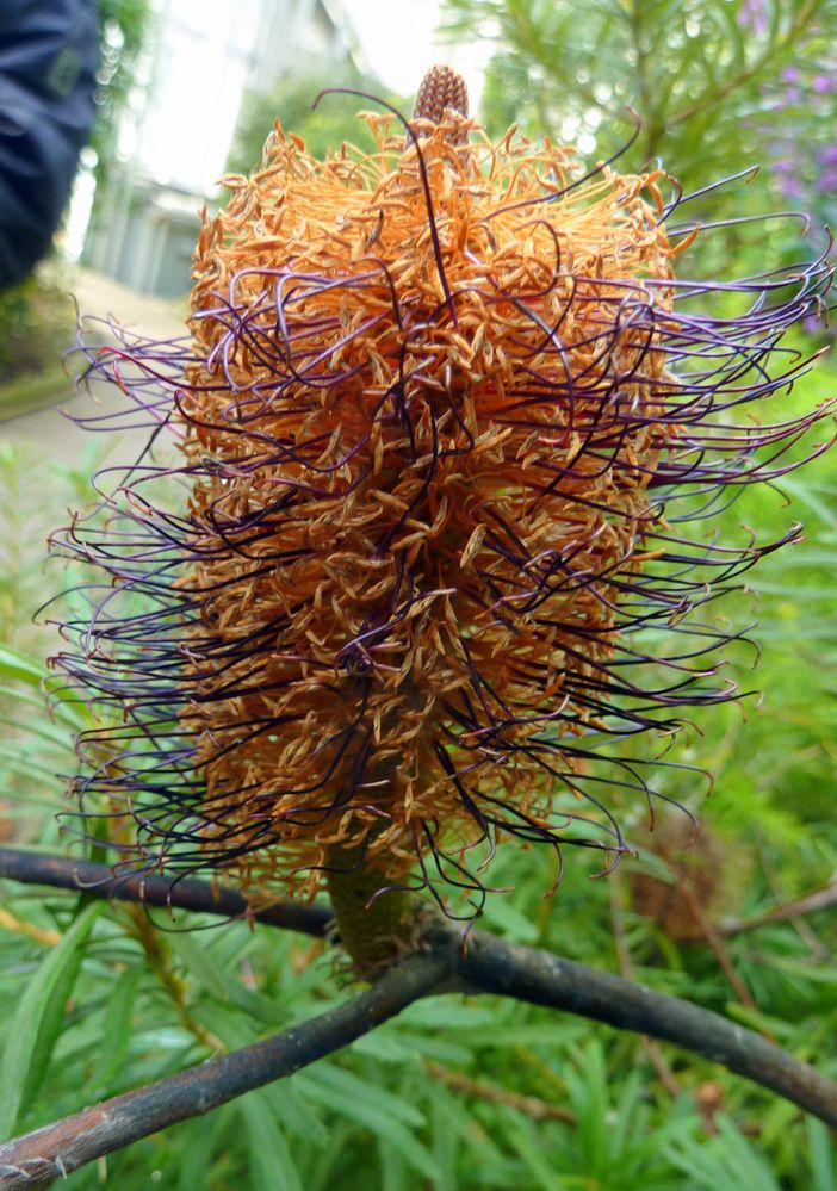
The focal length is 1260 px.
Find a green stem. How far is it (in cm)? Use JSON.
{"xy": [370, 913], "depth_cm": 17.9}
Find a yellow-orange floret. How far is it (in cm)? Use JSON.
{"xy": [413, 487], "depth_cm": 16.2}
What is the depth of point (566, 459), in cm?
16.5
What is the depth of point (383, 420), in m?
0.163
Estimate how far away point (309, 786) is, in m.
0.174
